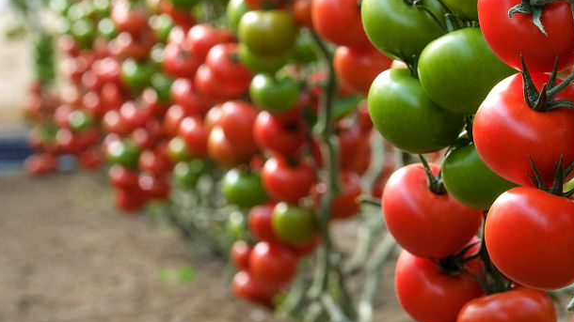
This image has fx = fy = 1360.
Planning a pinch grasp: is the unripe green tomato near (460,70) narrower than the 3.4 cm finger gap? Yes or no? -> no
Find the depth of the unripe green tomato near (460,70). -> The unripe green tomato near (460,70) sits about 84.3 cm away.
